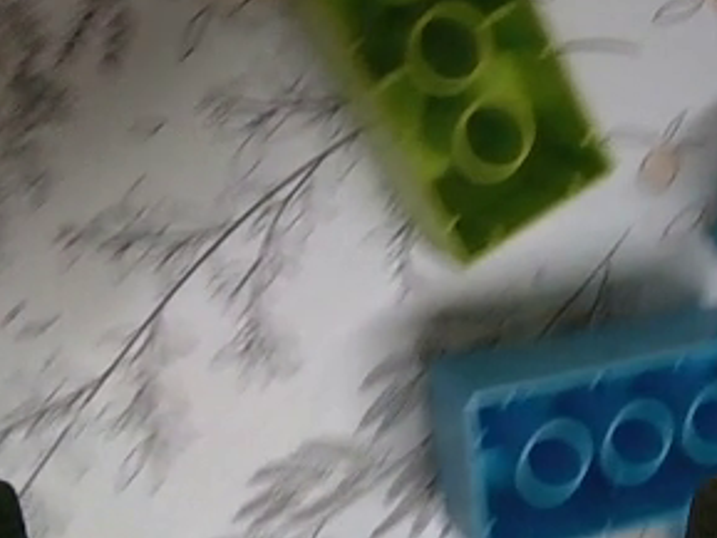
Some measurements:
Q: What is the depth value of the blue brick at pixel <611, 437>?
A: Looking through the camera, the blue brick at pixel <611, 437> is about 17.0cm away.
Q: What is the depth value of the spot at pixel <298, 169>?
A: Looking through the camera, the spot at pixel <298, 169> is about 16.8cm away.
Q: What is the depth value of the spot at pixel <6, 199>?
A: Looking through the camera, the spot at pixel <6, 199> is about 15.5cm away.
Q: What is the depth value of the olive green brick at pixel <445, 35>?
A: Looking through the camera, the olive green brick at pixel <445, 35> is about 15.1cm away.
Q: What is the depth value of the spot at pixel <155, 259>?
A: Looking through the camera, the spot at pixel <155, 259> is about 16.4cm away.
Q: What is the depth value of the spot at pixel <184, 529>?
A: Looking through the camera, the spot at pixel <184, 529> is about 17.5cm away.
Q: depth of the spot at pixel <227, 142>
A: From the viewpoint of this photo, the spot at pixel <227, 142> is 16.3cm away.
